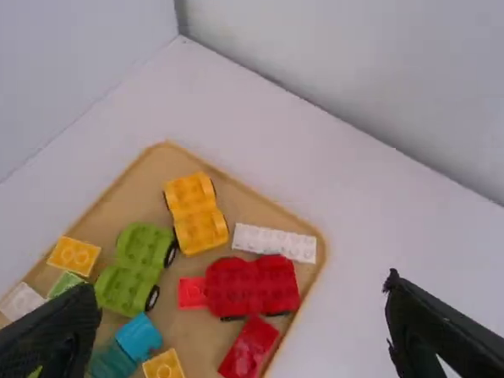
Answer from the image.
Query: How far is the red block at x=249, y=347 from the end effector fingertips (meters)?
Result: ~0.258m
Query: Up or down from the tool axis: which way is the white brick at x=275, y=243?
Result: Down
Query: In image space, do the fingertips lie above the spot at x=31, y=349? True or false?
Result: True
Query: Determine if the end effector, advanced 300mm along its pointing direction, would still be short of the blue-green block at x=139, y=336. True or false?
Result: False
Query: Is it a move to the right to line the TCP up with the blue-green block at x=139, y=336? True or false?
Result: False
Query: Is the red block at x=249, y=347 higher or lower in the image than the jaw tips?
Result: Lower
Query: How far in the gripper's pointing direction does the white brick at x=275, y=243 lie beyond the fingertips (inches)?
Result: ~9.4in
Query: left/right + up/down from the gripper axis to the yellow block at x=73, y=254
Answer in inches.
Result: Left 7.1in / down 6.1in
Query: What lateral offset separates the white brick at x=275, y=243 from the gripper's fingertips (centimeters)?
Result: Right 3.9cm
